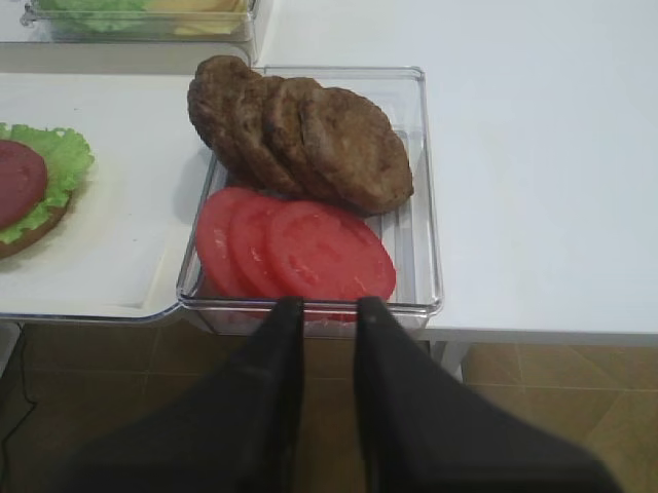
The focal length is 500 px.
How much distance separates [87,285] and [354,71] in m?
0.270

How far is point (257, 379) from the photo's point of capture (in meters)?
0.078

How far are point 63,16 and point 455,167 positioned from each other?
0.341 meters

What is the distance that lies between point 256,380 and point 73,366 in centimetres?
124.3

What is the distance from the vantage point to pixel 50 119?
403 mm

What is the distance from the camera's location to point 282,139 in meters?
0.298

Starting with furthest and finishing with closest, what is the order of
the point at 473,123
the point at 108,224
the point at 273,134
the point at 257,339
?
the point at 473,123, the point at 108,224, the point at 273,134, the point at 257,339

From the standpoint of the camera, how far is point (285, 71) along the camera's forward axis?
0.434 m

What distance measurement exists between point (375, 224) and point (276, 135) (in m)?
0.088

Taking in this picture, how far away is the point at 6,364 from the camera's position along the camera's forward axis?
1152mm

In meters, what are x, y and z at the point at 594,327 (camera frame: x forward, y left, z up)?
(0.290, -0.151, -0.055)

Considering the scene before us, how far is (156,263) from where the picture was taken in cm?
31.8

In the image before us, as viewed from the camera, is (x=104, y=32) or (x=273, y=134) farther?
(x=104, y=32)

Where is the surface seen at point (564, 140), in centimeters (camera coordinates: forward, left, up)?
(38.0, -17.5, 6.8)

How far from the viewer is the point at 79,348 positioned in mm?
1169

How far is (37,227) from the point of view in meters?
0.313

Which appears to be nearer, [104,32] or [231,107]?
[231,107]

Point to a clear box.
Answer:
(427, 184)
